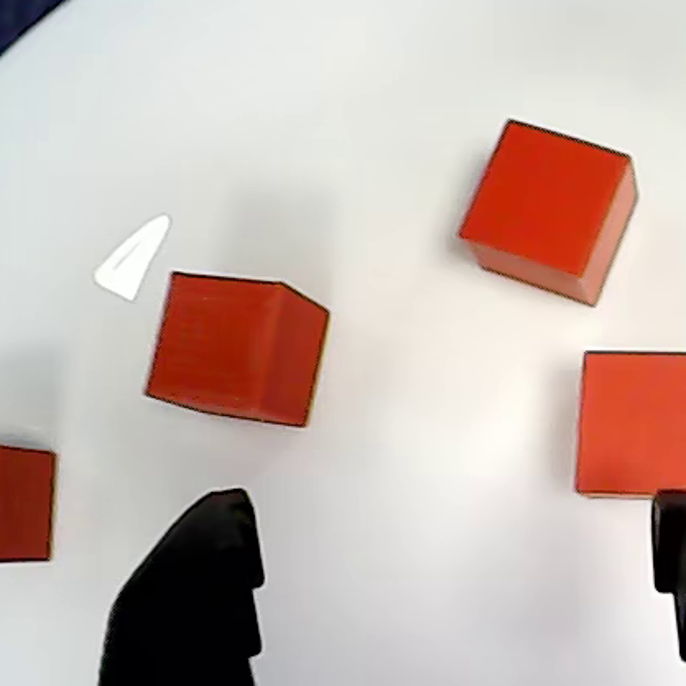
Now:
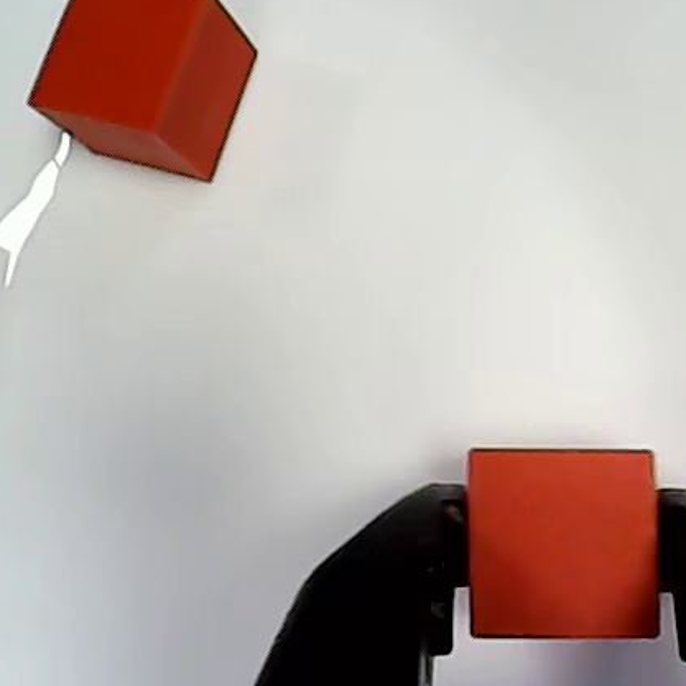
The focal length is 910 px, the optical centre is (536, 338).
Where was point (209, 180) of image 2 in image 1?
[594, 305]
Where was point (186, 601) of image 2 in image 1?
[561, 669]
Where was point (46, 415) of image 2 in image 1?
[418, 504]
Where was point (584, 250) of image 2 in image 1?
out of view
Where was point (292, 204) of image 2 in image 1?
[673, 337]
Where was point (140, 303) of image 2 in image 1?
[525, 411]
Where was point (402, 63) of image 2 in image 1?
out of view
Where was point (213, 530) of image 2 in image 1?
[593, 611]
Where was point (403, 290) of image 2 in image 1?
out of view
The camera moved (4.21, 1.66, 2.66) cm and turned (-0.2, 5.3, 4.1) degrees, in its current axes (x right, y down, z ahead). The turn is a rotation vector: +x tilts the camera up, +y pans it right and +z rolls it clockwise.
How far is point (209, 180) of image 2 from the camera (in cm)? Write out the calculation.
In image 1: (594, 305)
Lens distortion: too large to triangulate
Depth by eye ≈ 12.1 cm
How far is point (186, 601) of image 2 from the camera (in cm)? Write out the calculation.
In image 1: (561, 669)
Lens distortion: too large to triangulate
Depth by eye ≈ 10.8 cm
